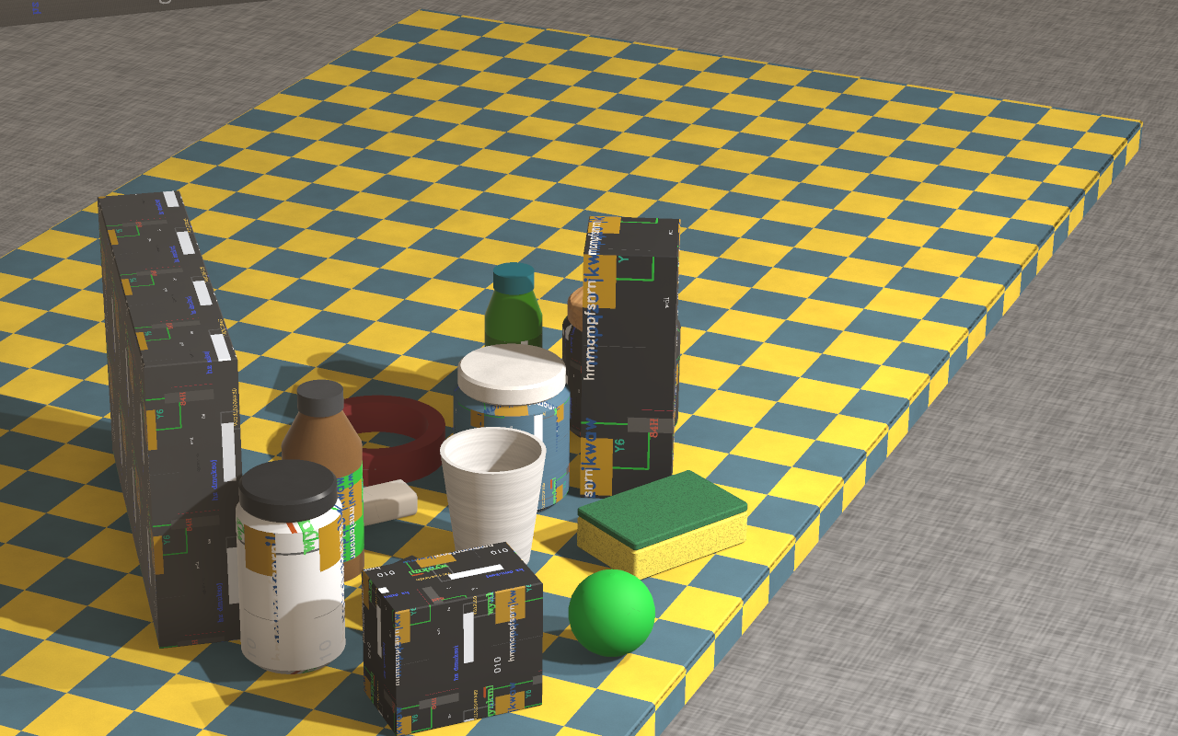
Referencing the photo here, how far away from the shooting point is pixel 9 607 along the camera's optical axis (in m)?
1.89

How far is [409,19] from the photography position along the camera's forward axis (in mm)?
3019

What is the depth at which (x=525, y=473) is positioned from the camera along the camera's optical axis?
190.5cm

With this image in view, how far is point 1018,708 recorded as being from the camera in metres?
3.10

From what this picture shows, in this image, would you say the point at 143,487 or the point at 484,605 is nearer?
the point at 484,605

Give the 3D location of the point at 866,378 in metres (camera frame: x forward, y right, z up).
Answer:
(2.230, 0.212, -0.008)

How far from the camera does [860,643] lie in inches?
126.98

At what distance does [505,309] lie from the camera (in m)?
2.11

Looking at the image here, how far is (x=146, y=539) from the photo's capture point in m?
1.86

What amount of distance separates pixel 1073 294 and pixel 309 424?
240.4 centimetres

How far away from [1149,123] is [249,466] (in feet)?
9.76

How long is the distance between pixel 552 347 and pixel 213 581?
510 millimetres

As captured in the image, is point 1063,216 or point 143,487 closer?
point 143,487

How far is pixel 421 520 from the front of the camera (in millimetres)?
2009

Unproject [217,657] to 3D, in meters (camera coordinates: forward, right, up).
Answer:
(1.837, -0.234, -0.182)

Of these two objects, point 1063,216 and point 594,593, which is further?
point 1063,216

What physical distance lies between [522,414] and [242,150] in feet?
2.53
